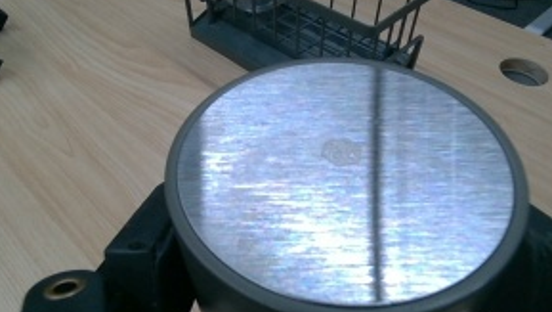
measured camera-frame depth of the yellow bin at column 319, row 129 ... Not in the image
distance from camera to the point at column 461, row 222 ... 6.3 cm
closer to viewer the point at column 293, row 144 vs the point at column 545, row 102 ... The point at column 293, row 144
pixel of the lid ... column 346, row 178
